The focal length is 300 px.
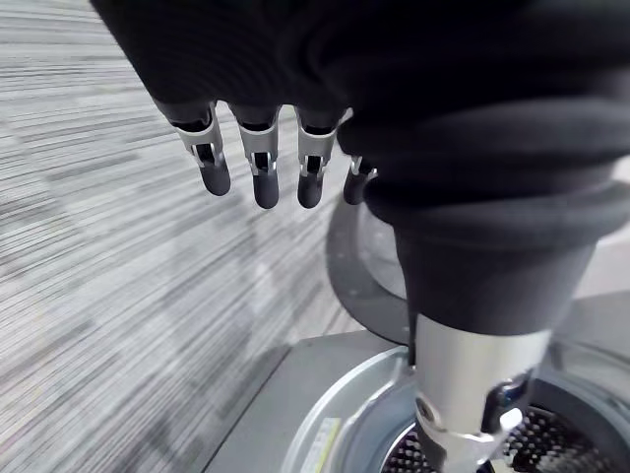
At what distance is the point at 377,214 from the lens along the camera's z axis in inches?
2.90

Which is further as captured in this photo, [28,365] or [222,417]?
[222,417]

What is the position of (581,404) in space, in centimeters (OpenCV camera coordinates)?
(28.4, 17.4, 32.7)

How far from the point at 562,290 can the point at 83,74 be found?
32.67 inches

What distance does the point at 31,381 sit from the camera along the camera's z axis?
390 mm

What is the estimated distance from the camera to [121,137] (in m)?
0.608

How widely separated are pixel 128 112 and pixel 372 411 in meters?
0.750

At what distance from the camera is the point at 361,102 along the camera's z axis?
0.060 meters

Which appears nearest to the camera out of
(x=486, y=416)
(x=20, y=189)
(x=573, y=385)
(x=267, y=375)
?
(x=486, y=416)

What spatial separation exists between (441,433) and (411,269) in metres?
0.085

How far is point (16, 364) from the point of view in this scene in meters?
0.386

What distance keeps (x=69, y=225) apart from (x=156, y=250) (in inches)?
5.32

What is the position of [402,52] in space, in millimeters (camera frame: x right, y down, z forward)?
(12, -31, 48)

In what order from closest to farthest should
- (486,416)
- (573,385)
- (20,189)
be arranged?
(486,416)
(573,385)
(20,189)

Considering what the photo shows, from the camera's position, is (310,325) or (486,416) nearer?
(486,416)

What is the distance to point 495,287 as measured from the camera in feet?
0.230

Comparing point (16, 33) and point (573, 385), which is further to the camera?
point (16, 33)

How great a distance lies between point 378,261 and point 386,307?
0.075 metres

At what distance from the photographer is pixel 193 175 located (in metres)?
0.705

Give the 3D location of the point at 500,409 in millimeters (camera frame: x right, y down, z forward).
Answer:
(62, 57, 105)

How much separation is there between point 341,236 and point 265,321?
1.049ft

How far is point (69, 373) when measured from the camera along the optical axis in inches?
16.61

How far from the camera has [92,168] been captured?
544 millimetres
